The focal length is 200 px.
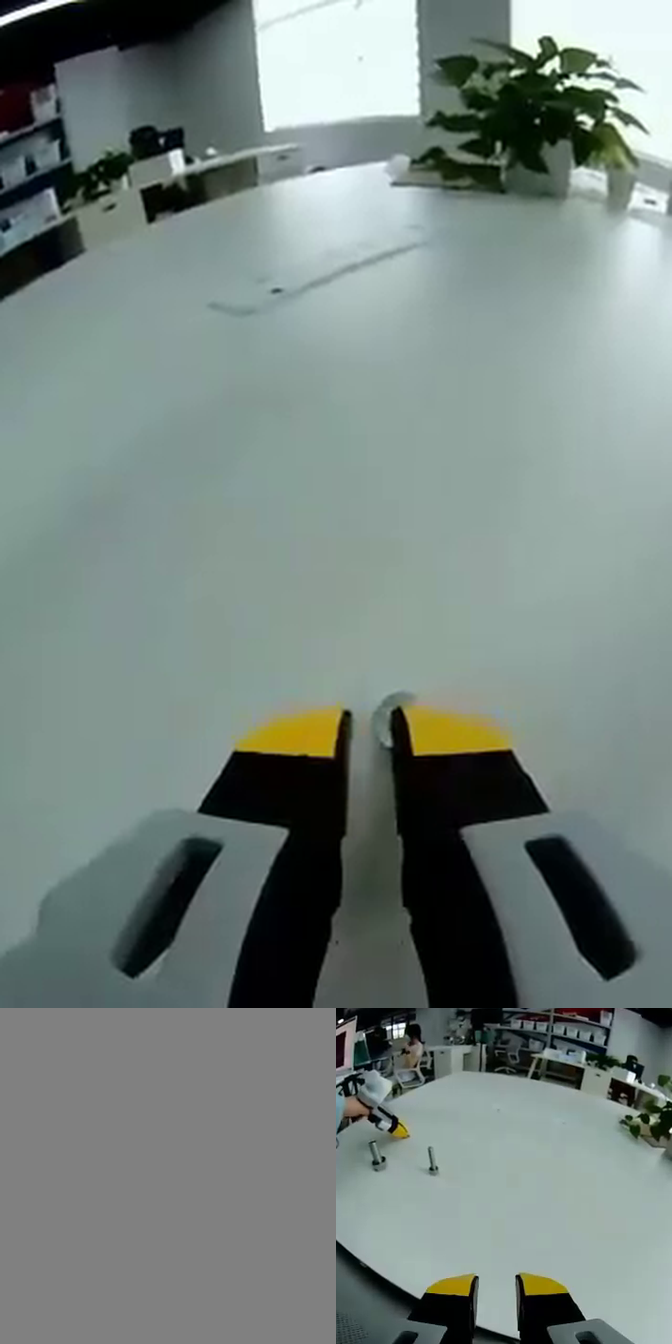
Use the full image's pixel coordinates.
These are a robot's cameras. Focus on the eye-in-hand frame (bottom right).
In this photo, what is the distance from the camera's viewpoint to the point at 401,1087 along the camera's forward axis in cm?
190.1

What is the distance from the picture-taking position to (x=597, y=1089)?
2.442 metres

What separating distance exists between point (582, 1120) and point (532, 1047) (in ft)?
16.144

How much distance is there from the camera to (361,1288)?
0.632ft

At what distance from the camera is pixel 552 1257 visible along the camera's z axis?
0.270 metres

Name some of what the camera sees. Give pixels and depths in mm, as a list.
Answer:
- thick stud [376,1155]: 361 mm

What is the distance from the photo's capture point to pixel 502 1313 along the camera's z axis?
0.202 m

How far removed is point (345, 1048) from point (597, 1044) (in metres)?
5.117

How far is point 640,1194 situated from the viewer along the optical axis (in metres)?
0.393

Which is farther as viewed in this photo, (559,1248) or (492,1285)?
(559,1248)

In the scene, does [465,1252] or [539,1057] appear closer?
[465,1252]

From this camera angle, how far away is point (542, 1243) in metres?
0.286

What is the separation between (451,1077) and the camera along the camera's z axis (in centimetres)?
104.3

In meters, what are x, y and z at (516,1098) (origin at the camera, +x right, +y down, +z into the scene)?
(0.053, -0.316, 0.772)

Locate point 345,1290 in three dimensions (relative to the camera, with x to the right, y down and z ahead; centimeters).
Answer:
(-22.7, 16.4, 18.0)

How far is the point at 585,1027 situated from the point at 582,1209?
5303 millimetres

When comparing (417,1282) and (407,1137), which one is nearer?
(417,1282)

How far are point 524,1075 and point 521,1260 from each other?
15.881 ft
